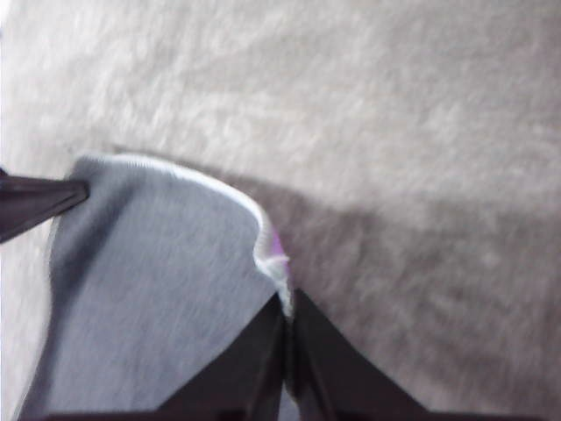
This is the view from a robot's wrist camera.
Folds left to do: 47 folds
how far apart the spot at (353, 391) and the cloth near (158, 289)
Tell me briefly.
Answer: Roughly 153 mm.
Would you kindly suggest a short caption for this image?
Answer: Gripper close to grey fabric
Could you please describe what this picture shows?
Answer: A blurry close-up shows a bluish-grey fabric-like item with a pale edge lying on a mottled grey surface, with dark gripper parts at the left and bottom edges.
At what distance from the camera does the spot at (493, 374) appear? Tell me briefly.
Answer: Around 99 mm.
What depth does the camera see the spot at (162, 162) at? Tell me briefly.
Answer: The depth is 221 mm.
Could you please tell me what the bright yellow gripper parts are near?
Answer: The gripper parts are dark, not yellow; they're near greyish fabric.
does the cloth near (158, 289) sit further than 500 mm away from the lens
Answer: no
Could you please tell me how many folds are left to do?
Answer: There are 47 folds left to do.
